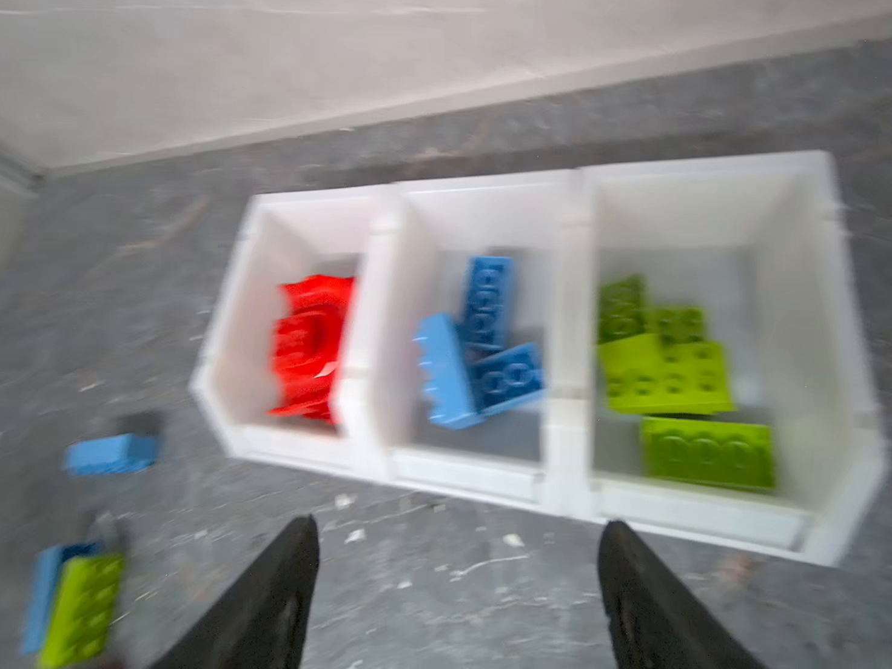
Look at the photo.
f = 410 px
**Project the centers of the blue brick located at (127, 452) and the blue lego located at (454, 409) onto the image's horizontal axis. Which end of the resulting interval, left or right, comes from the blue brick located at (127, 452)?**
left

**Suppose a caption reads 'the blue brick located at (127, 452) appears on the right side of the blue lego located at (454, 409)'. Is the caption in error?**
yes

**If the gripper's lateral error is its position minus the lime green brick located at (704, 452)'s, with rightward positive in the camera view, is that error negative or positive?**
negative

